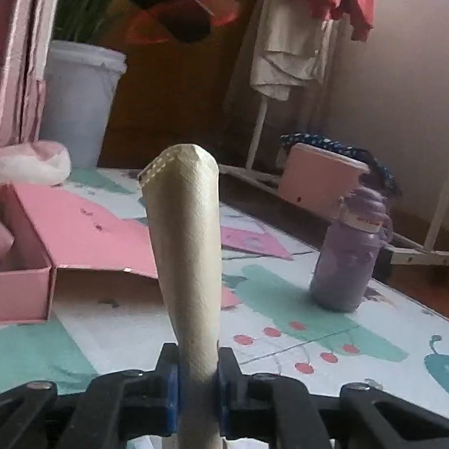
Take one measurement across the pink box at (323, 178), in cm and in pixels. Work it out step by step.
Physical size ≈ 17.1 cm
Edge pixels: (312, 212), (332, 152)
Apparent size = √((332 - 312)² + (212 - 152)²) = 63 px
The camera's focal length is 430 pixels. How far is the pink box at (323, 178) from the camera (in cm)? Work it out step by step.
Distance = focal length × physical size / apparent size = 430 × 17.1 / 63 = 116.7 cm
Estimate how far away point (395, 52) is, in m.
1.37
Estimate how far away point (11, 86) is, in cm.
82.4
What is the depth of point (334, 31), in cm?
148.7
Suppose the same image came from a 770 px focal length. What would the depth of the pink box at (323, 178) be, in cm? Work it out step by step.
Distance = focal length × physical size / apparent size = 770 × 17.1 / 63 = 209.0 cm
